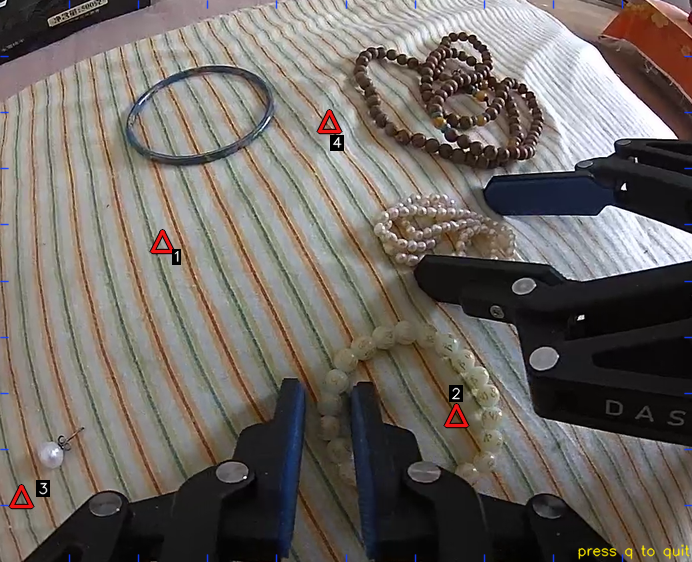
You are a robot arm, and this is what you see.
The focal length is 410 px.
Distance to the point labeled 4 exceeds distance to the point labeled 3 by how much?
8.9 cm
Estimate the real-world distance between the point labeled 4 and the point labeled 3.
19.0 cm
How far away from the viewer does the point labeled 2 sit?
12.4 cm
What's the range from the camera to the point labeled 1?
13.5 cm
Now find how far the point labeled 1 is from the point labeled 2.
11.6 cm
